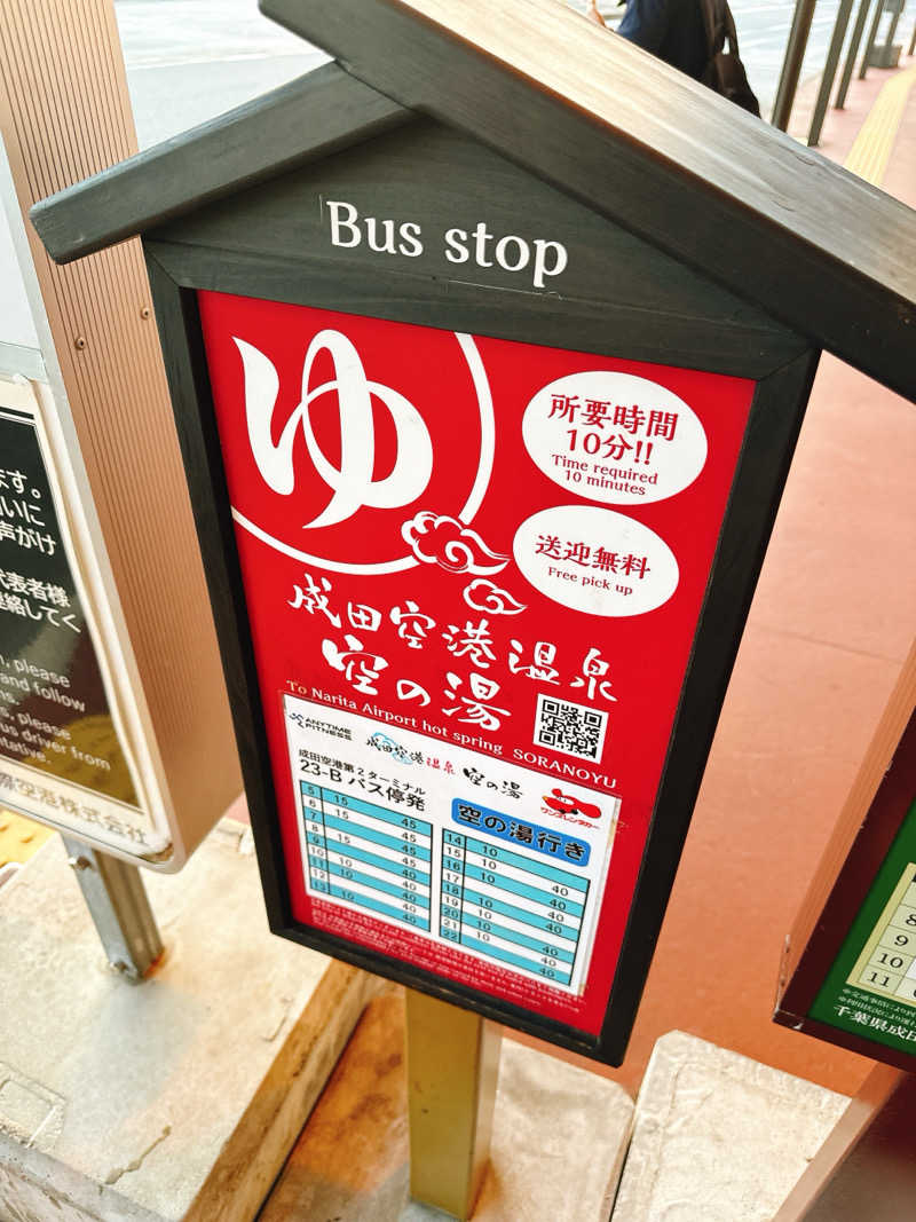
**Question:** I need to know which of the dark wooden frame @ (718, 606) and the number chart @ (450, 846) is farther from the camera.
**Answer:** My answer is the number chart.

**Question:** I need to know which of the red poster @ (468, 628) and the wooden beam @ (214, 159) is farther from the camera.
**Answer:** My answer is the red poster.

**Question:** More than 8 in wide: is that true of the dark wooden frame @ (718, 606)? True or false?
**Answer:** True.

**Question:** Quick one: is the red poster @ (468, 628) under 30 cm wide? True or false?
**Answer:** False.

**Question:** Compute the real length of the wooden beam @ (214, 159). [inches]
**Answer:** Roughly 11 in at its longest.

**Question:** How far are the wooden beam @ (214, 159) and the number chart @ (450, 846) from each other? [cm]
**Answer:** Approximately 70 cm.

